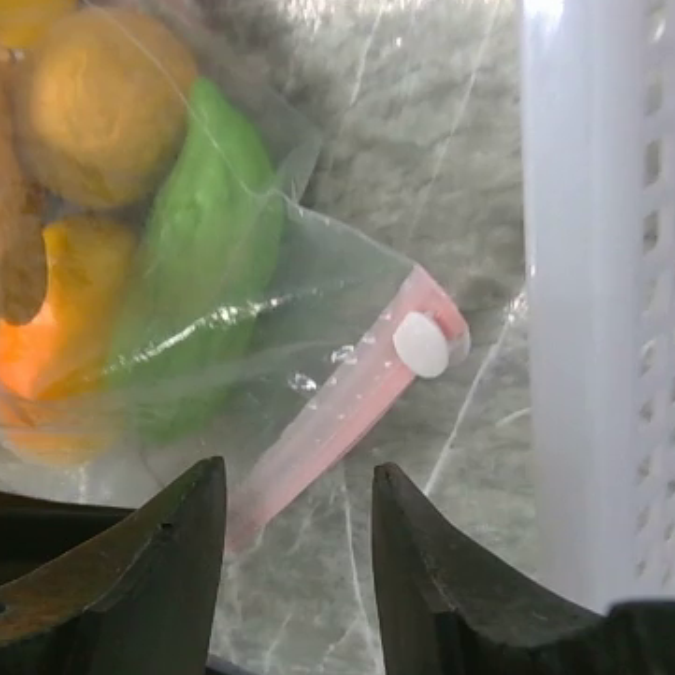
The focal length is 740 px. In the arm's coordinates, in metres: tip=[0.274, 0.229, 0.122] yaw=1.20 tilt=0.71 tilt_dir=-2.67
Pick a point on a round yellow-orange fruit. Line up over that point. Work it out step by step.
Round yellow-orange fruit: pixel (105, 83)
Spot straight below the gripper: (394, 403)
Error right in the picture ≈ -0.106 m
Error up in the picture ≈ 0.071 m
Picture right, in the arm's axes = (cos(yaw), sin(yaw)) = (cos(1.20), sin(1.20)) = (0.362, 0.932)
Picture up, in the arm's axes = (-sin(yaw), cos(yaw)) = (-0.932, 0.362)
Move = error right × picture right + error up × picture up = -0.106 × (0.362, 0.932) + 0.071 × (-0.932, 0.362) = (-0.105, -0.073) m
New position = tip + move = (0.274, 0.229) + (-0.105, -0.073) = (0.169, 0.156) m
Distance to move = √((-0.105)² + (-0.073)²) = 0.128 m
Lined up before moving (within 0.02 m)? 0.128 ≥ 0.02, so no
